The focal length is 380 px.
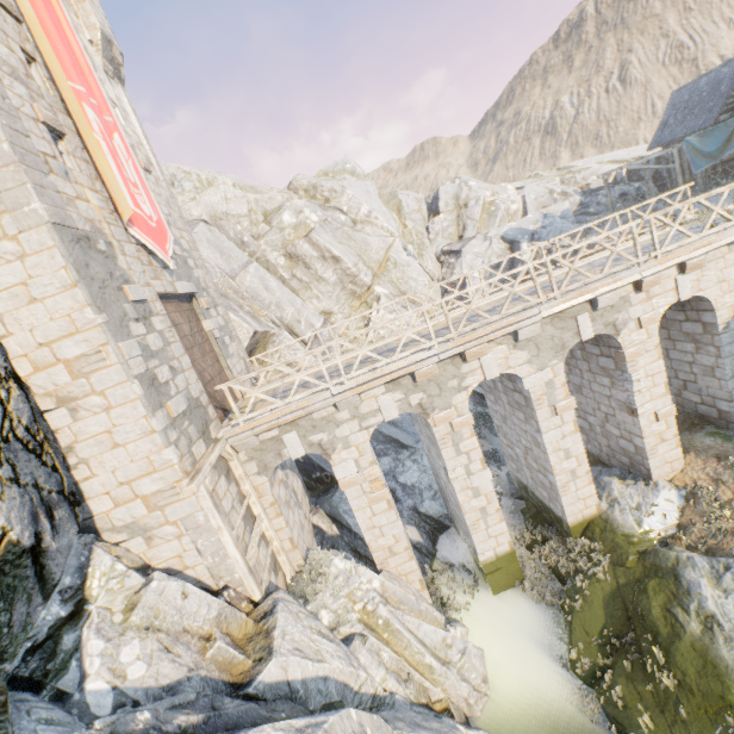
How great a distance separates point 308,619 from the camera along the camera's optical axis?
26.2ft

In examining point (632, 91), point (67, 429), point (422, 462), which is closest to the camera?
point (67, 429)

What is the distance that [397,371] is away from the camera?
1021 cm

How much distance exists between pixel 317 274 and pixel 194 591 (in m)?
20.8

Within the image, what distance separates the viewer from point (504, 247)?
27.8 m

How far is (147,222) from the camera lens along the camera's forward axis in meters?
10.3

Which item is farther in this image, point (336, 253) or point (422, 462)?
point (336, 253)

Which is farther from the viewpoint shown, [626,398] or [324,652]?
[626,398]

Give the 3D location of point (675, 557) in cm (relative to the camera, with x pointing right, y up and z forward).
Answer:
(798, -491, 1001)

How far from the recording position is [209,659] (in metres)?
6.48

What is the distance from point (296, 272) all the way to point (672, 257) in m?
19.7

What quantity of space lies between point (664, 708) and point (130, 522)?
454 inches

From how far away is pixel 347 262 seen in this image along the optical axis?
25.4 metres

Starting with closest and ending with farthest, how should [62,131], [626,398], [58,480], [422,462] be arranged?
[58,480], [62,131], [626,398], [422,462]

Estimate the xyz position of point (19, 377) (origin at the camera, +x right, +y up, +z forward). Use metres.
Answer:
(-6.36, -0.18, 6.92)

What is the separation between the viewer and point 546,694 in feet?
31.0

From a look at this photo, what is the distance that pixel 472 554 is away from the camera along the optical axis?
13.4 metres

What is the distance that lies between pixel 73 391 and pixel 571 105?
4050 inches

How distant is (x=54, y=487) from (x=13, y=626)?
2.36 m

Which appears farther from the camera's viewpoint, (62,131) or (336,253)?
(336,253)

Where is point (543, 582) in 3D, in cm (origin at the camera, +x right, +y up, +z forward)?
(555, -674, 1210)

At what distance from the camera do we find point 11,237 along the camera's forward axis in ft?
21.3

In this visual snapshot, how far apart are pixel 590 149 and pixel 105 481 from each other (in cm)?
9020
